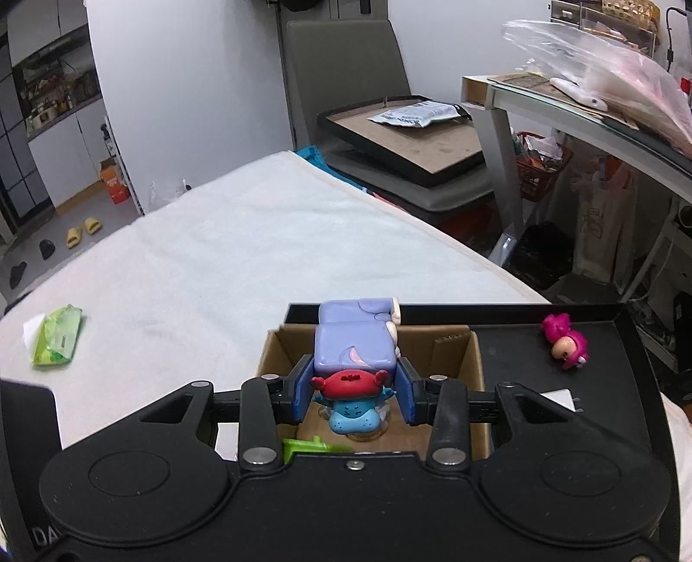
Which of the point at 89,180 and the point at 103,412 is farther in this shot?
the point at 89,180

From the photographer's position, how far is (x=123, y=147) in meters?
1.043

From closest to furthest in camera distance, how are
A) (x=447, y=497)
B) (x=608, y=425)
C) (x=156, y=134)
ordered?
(x=447, y=497), (x=608, y=425), (x=156, y=134)

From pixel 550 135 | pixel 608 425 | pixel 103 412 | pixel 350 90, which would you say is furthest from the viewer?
pixel 350 90

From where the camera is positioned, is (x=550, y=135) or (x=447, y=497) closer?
(x=447, y=497)

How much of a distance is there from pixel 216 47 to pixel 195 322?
137.0 centimetres

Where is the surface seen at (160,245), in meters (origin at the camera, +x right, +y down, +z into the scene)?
(-0.329, -0.067, 0.472)

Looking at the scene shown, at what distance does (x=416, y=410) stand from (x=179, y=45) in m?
1.560

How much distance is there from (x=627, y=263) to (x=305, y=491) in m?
0.698

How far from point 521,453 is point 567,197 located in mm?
817

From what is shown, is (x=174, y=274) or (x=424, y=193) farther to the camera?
(x=424, y=193)

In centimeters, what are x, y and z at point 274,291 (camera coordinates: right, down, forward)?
(-9.6, 0.8, 37.9)

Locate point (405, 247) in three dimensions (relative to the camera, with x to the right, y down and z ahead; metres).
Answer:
(0.066, -0.049, 0.416)

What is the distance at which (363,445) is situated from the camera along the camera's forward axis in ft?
0.785

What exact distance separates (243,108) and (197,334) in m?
1.364

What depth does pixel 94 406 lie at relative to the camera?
266mm

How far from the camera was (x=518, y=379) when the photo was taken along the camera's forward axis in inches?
10.79

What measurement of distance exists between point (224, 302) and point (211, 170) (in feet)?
4.164

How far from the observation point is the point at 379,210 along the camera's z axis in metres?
0.479

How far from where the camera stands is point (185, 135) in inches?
47.28

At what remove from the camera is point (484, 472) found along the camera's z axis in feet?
0.161

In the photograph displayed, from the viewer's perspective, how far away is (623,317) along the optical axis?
28.1 cm

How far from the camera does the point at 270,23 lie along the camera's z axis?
110.3 centimetres
